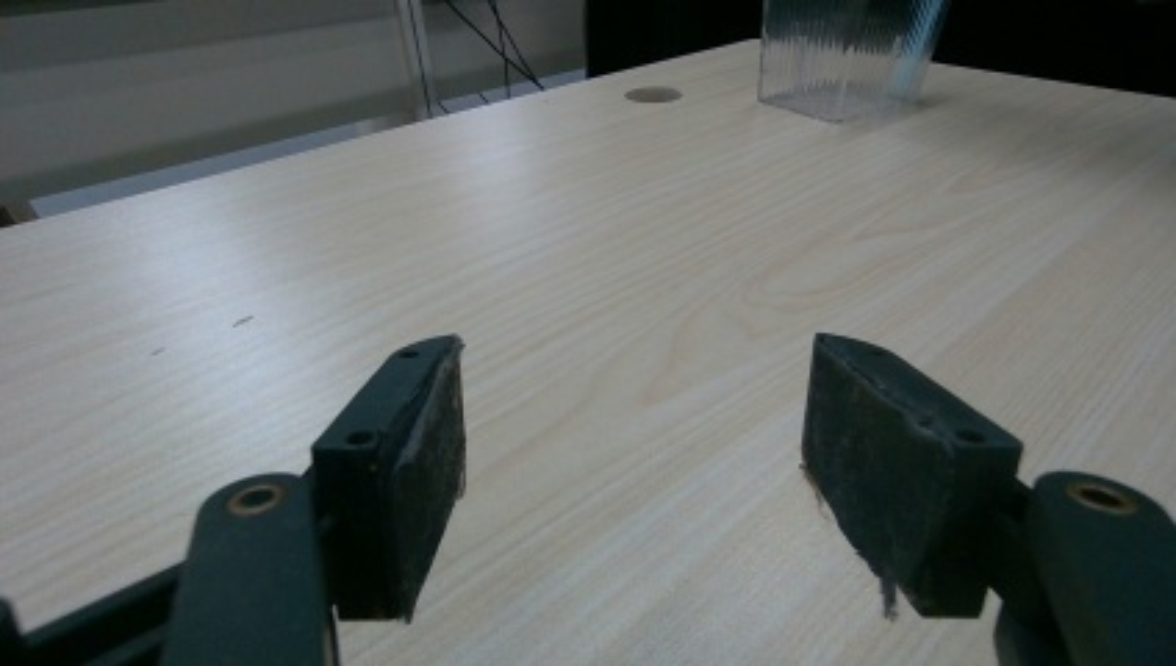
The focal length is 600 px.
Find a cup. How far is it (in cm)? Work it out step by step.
Position in the image: (847, 48)
Endpoints: (761, 61), (927, 61)
Span in pixels = 927 − 761 = 166 px
Real span ≈ 11.8 cm
Depth = focal length × real span ÷ span in pixels = 600 × 11.8 ÷ 166 = 42.7 cm
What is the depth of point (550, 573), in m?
0.16
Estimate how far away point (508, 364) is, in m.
0.23
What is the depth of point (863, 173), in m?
0.36
